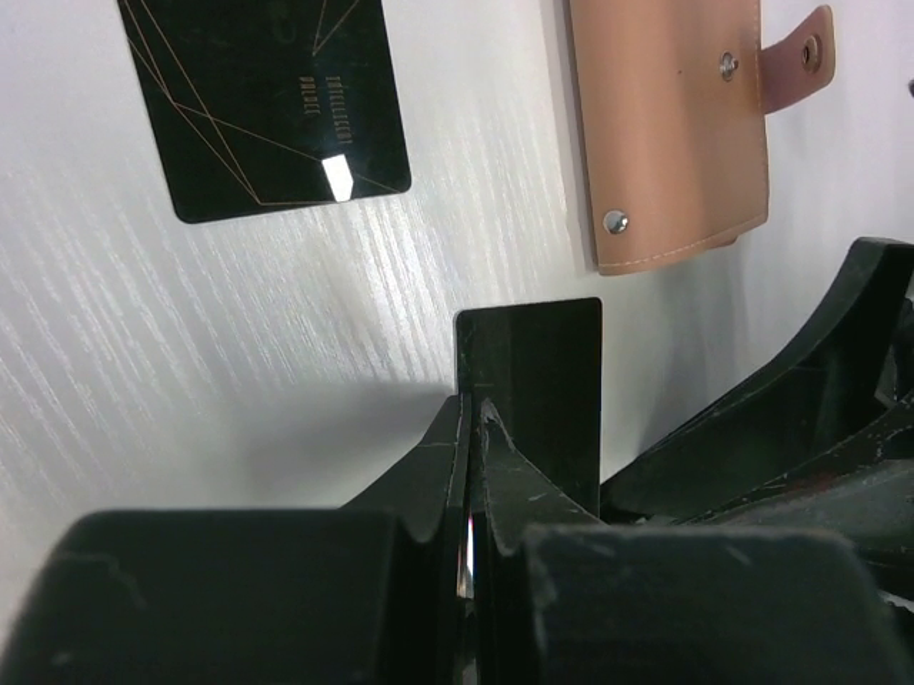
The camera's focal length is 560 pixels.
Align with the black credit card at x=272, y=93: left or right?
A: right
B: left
B
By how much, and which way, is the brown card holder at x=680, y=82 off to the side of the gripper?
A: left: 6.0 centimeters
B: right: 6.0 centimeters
B
